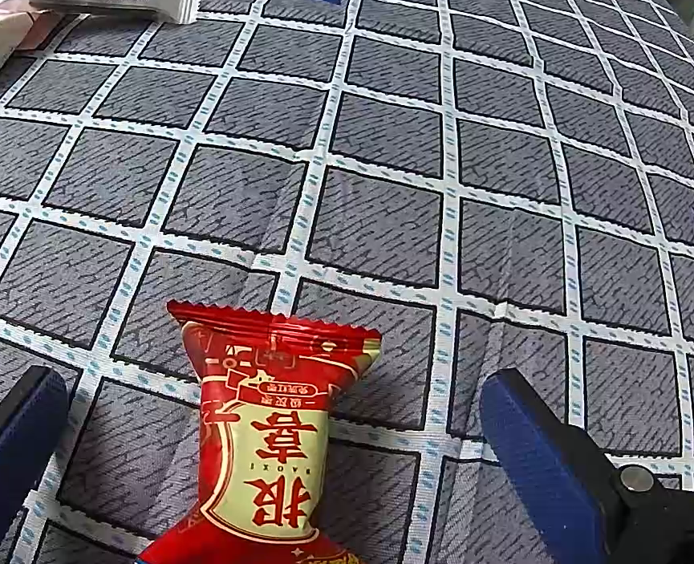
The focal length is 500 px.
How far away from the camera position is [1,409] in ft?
0.249

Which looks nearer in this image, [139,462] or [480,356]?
[139,462]

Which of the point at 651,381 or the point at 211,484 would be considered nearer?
the point at 211,484

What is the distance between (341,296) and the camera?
0.418 ft

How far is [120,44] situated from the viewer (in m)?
0.171

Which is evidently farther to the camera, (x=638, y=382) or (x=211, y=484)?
(x=638, y=382)

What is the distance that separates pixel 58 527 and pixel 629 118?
24.8 centimetres

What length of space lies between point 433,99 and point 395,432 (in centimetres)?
12.0

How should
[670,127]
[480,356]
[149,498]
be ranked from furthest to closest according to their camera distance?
[670,127] > [480,356] > [149,498]

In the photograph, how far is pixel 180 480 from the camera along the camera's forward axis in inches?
3.88

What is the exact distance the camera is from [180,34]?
0.177 meters

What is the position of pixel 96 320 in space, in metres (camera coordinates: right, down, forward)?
(-0.063, 0.011, 0.114)

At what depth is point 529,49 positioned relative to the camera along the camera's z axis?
0.199 m

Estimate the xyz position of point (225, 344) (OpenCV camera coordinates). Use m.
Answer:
(-0.023, 0.012, 0.093)

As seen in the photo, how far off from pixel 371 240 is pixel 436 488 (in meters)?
0.068

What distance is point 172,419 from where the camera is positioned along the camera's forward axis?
0.346 ft

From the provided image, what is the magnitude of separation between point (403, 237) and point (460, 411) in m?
0.051

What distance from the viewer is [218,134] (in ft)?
0.487

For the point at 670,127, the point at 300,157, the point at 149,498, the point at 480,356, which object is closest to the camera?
the point at 149,498

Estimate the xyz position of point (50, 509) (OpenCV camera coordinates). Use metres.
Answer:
(-0.063, 0.054, 0.088)

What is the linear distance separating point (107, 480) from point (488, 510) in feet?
0.282

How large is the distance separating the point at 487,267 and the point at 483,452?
52 millimetres

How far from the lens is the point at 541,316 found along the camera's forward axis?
0.433 ft
